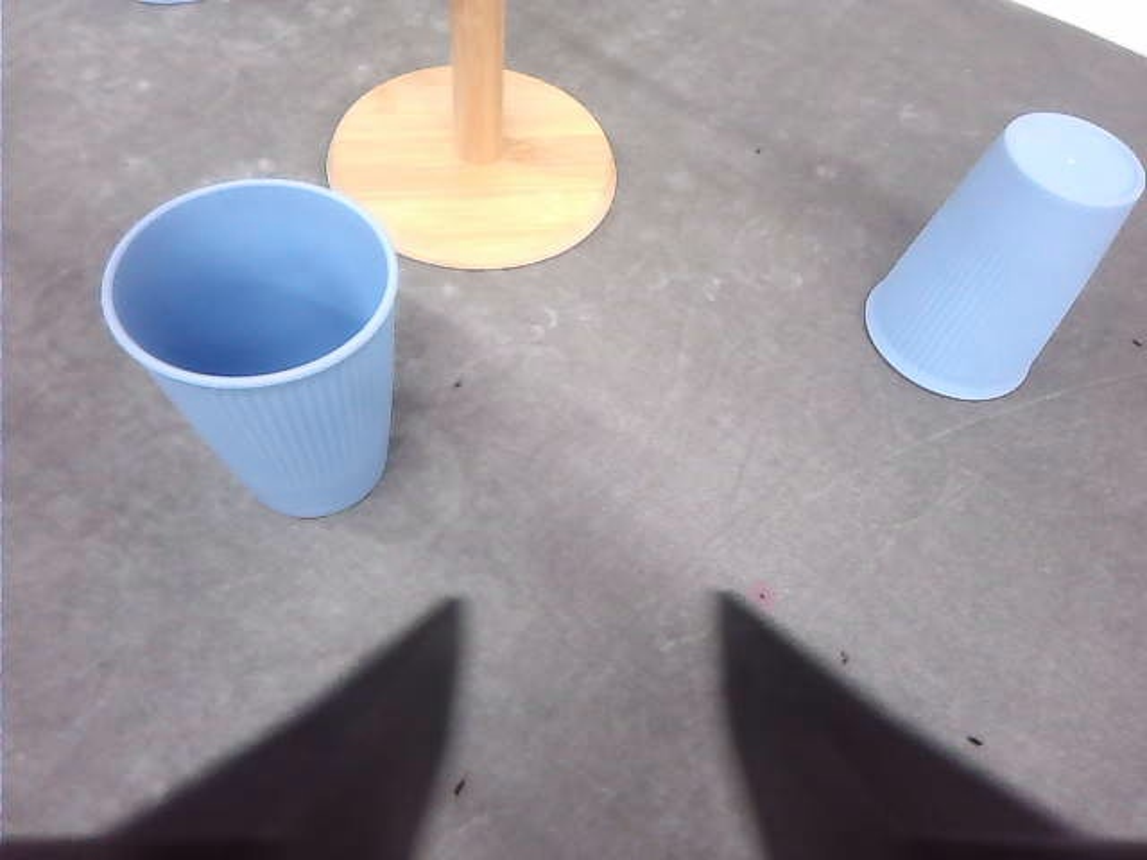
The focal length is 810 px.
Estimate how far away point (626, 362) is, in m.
0.376
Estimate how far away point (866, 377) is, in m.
0.387
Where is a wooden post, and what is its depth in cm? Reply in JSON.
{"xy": [484, 120], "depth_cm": 40.1}
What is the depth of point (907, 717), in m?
0.300
